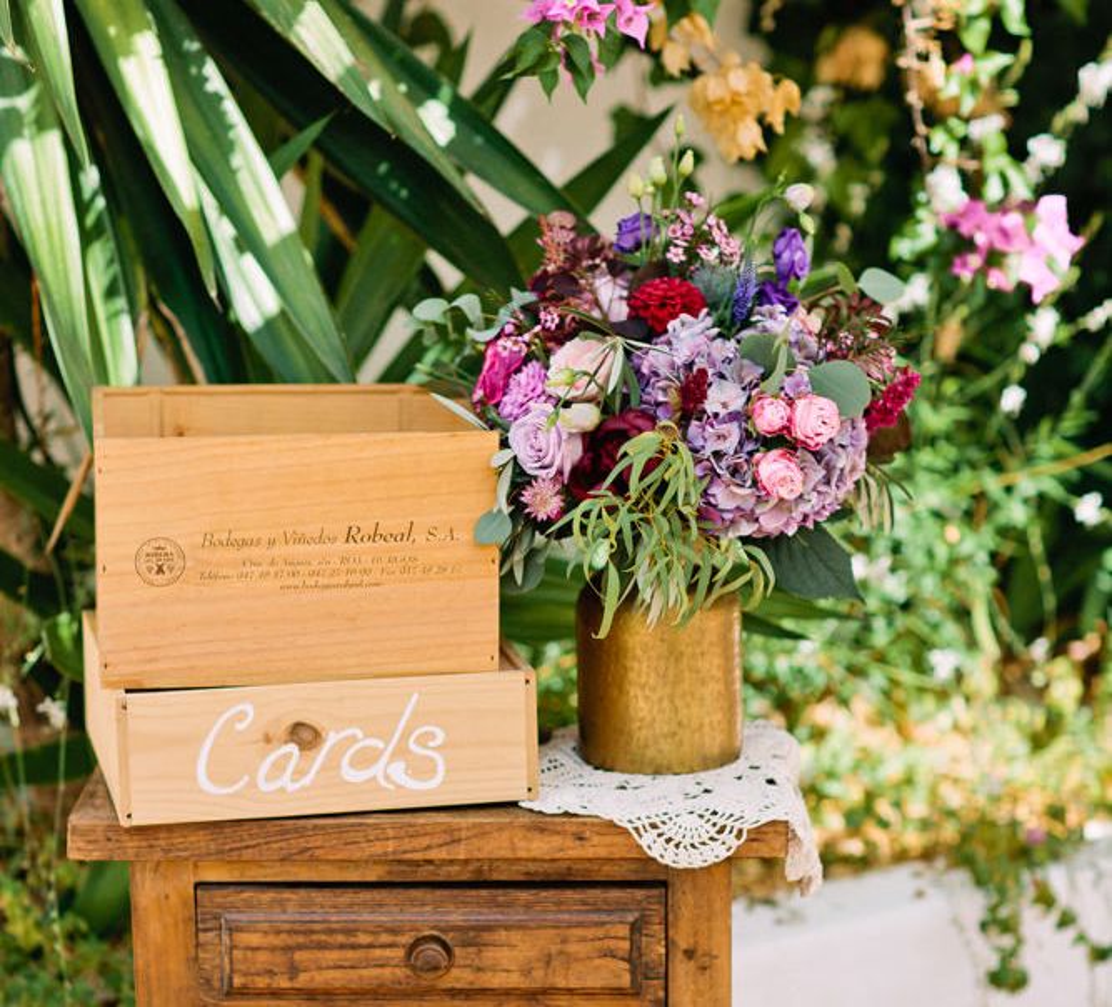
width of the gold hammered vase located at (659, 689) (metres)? 0.14 meters.
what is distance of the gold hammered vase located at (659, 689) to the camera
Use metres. 1.80 meters.
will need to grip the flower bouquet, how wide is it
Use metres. 0.33 meters.
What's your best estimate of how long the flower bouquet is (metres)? 0.51 meters.
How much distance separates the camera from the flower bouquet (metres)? 1.67 meters.
